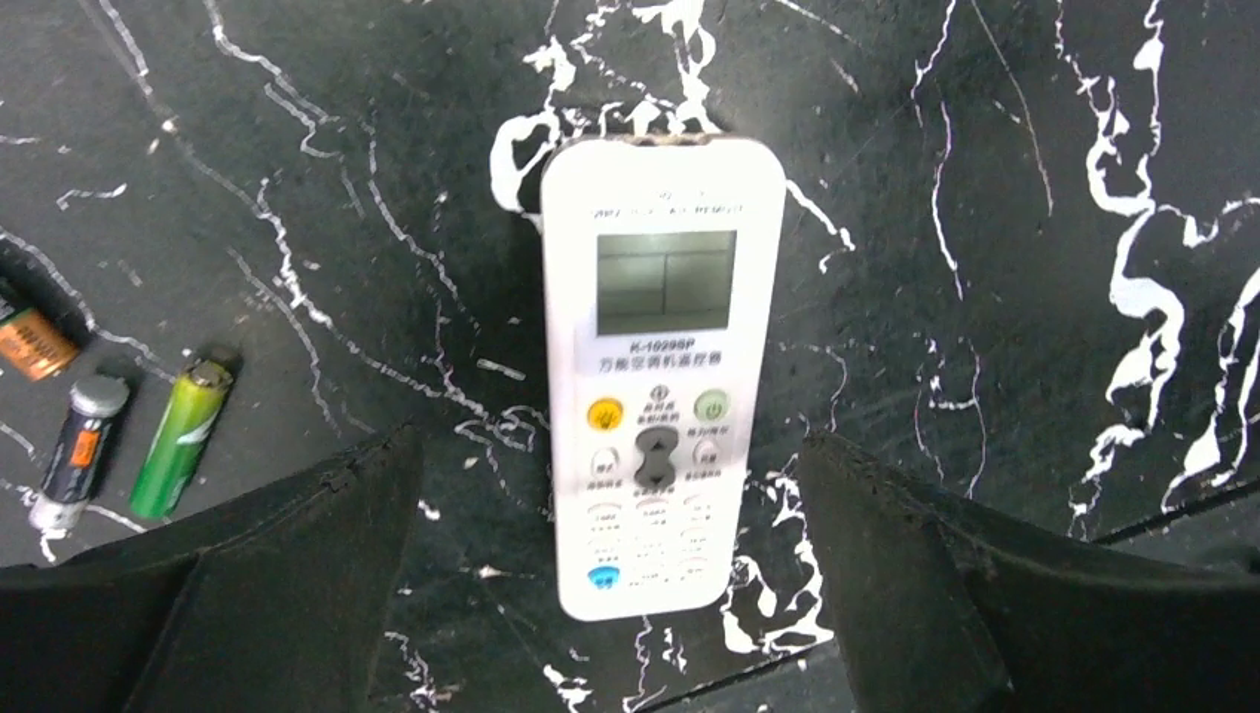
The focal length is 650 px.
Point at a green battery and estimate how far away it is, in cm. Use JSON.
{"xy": [198, 392], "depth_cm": 14.3}
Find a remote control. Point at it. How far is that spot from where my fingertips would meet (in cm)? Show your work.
Where the fingertips would meet: at (608, 439), depth ≈ 14.9 cm
Remote control: at (663, 207), depth ≈ 12.6 cm
Forward = object depth - fingertip depth = 12.6 - 14.9 = -2.3 cm
Right of the fingertips ≈ 1.1 cm
Down from the fingertips ≈ -4.8 cm
Distance = sqrt(forward^2 + right^2 + down^2) = sqrt((-2.3)^2 + 1.1^2 + (-4.8)^2) = 5.4 cm
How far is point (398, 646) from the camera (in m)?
0.21
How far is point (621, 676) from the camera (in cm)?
23.5
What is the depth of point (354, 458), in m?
0.12
